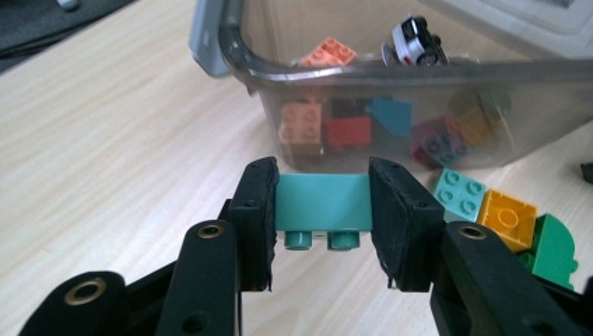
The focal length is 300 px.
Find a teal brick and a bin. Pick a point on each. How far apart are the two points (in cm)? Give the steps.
Teal brick: at (460, 192), depth ≈ 21.8 cm
Bin: at (463, 114), depth ≈ 16.2 cm
Offset in the image plane ≈ 5.5 cm
Depth offset = 21.8 - 16.2 = 5.6 cm
Distance = √(offset in the image plane² + depth offset²) = √(5.5² + 5.6²) = 7.8 cm
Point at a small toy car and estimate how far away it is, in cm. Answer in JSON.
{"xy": [418, 51], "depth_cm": 23.5}
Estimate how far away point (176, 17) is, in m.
0.338
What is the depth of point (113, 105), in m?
0.284
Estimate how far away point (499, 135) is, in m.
0.188
